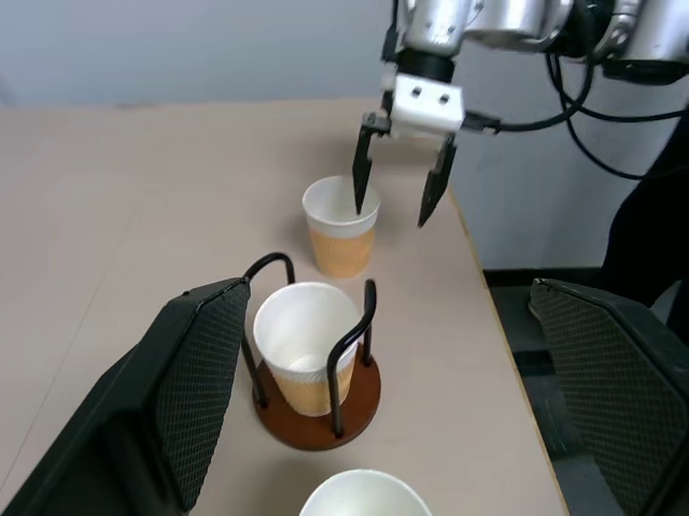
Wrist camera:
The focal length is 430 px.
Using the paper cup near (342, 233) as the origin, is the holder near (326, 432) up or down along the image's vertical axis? Down
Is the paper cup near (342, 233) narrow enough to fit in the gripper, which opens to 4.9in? Yes
